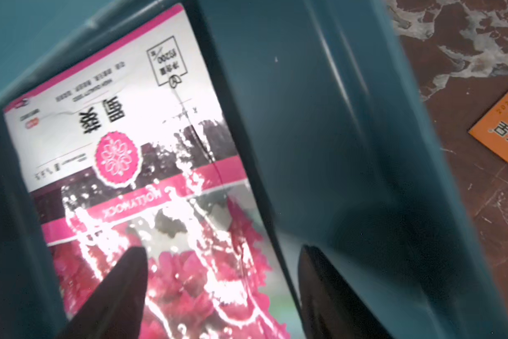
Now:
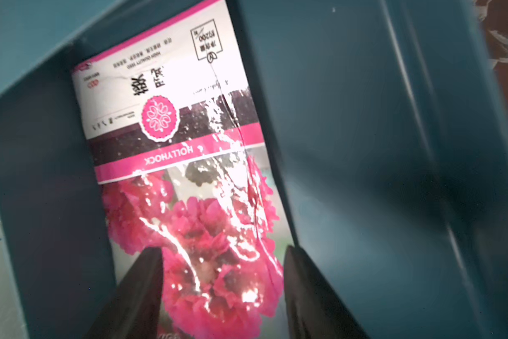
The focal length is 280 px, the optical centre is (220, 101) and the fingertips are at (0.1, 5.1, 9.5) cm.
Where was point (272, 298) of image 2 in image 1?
out of view
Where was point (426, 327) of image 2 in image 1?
out of view
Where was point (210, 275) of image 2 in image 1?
out of view
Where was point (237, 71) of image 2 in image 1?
[207, 96]
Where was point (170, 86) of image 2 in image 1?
[127, 120]
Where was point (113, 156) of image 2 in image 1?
[63, 210]
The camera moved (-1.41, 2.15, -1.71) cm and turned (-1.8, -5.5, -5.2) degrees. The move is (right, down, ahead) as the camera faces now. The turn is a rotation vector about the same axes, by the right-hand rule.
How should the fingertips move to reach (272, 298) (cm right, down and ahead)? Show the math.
Same point in image 1: out of view, so can't triangulate
Depth ≈ 13.5 cm
Right of the camera ≈ 2.5 cm
Down from the camera ≈ 8.9 cm
From the fingertips = (right, down, depth) − fingertips = (2.5, 8.9, 13.5) − (0.1, 5.1, 9.5) = (2.4, 3.8, 4.0) cm
Between the fingers? no
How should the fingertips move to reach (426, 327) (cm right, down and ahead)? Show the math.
Same point in image 1: out of view, so can't triangulate
Depth ≈ 11.4 cm
Right of the camera ≈ 8.4 cm
Down from the camera ≈ 8.6 cm
From the fingertips = (right, down, depth) − fingertips = (8.4, 8.6, 11.4) − (0.1, 5.1, 9.5) = (8.3, 3.5, 1.9) cm
Between the fingers? no
